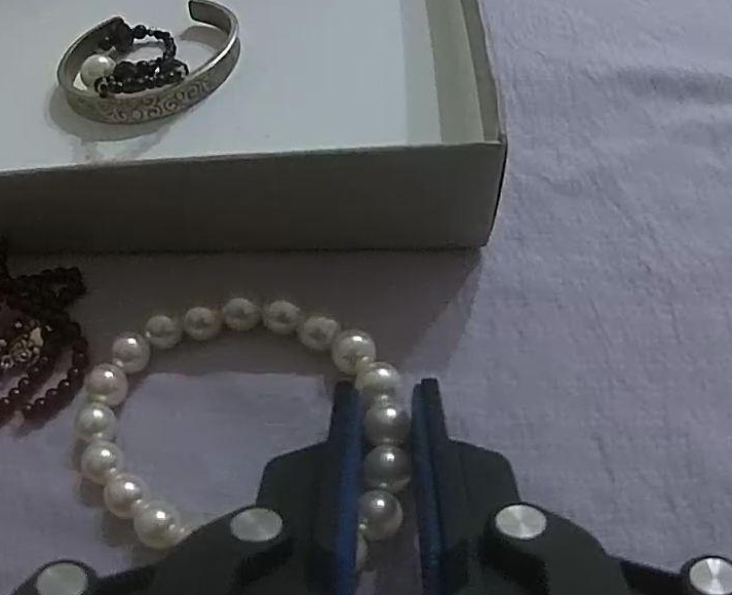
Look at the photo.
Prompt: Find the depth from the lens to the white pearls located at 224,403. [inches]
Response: 5.3

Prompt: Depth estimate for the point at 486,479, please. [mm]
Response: 90

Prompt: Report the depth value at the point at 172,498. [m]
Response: 0.122

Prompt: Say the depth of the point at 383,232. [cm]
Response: 14.8

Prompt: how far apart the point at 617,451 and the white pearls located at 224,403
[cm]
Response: 8.5

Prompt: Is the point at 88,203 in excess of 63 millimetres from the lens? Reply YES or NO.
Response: YES

